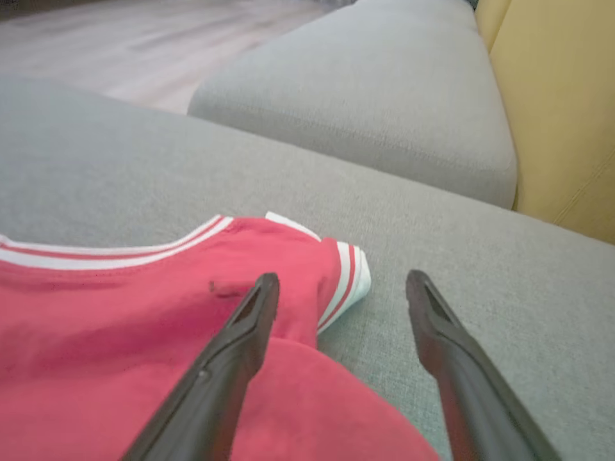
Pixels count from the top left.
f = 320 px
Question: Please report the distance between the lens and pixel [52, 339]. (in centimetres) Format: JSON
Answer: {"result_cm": 14.4}

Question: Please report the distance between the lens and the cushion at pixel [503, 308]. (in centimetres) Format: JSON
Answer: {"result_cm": 19.6}

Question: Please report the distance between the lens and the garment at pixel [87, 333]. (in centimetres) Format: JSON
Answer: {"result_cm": 14.5}

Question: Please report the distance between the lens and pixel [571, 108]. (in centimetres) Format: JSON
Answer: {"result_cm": 41.6}

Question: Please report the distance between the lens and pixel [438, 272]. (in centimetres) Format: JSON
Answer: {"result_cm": 21.5}

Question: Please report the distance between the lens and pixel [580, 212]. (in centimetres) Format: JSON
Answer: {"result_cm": 38.0}

